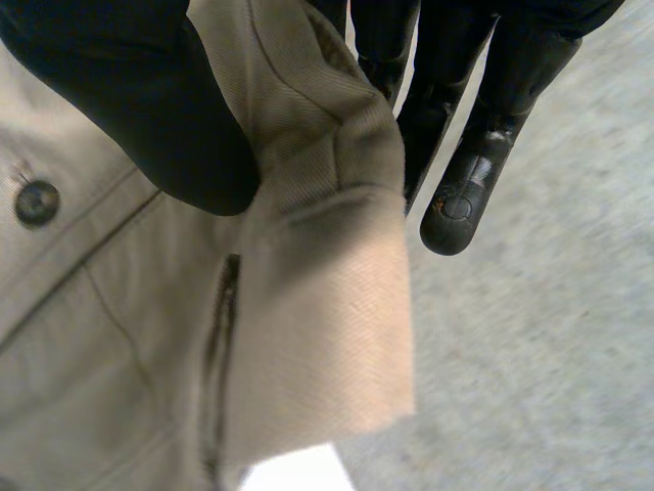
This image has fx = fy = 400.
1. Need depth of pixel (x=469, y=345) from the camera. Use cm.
60.8 centimetres
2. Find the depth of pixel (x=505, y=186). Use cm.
58.2 centimetres
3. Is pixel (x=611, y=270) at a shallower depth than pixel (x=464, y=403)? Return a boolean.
True
